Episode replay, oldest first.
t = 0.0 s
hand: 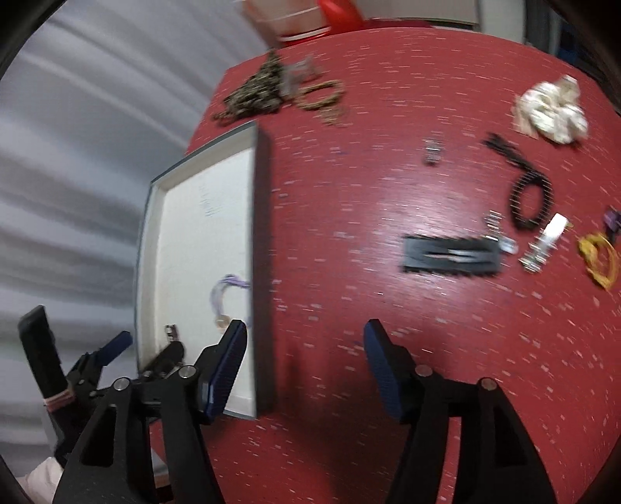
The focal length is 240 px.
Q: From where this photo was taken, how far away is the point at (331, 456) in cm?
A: Maybe 16.1 centimeters.
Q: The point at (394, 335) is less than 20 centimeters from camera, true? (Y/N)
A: Y
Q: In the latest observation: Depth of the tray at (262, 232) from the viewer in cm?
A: The camera is 21.1 centimeters from the tray at (262, 232).
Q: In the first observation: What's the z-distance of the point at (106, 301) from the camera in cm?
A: 42.5 centimeters.
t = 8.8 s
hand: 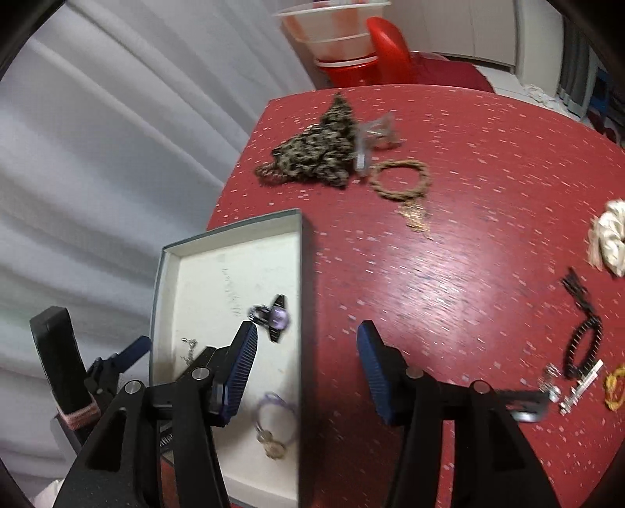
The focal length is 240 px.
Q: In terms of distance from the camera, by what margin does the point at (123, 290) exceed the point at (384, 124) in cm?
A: The point at (123, 290) is farther by 16.8 centimeters.
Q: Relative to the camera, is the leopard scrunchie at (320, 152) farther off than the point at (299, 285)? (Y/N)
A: Y
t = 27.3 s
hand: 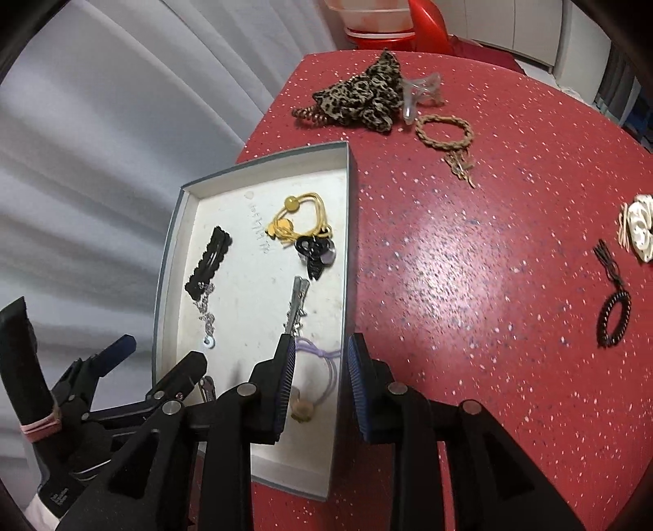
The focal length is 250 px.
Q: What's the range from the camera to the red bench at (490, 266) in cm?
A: The camera is 16.3 centimeters from the red bench at (490, 266).
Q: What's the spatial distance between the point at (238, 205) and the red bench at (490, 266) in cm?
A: Somewhere around 25.0 centimeters.
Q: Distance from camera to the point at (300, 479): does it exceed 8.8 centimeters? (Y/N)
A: Y
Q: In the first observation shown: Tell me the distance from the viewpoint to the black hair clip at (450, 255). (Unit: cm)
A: That's 15.0 centimeters.
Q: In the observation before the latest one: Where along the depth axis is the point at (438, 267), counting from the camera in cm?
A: The point at (438, 267) sits about 17.6 centimeters away.
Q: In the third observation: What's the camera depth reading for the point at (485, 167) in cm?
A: 17.6 centimeters or so.
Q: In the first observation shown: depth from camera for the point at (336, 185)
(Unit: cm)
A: 20.5 centimeters or so.
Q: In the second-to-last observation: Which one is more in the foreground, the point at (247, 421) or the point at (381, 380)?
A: Closer: the point at (381, 380)
